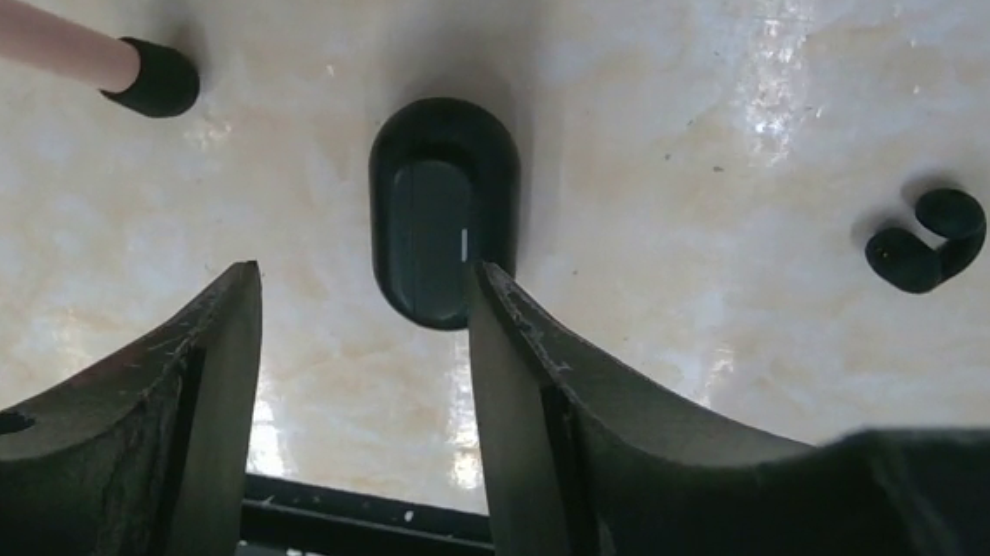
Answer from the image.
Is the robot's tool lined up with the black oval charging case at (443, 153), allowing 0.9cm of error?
no
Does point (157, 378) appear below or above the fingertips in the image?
Point (157, 378) appears below the fingertips in the image.
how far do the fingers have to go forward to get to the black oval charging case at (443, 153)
That'd be 40mm.
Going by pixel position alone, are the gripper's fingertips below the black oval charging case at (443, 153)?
Yes.
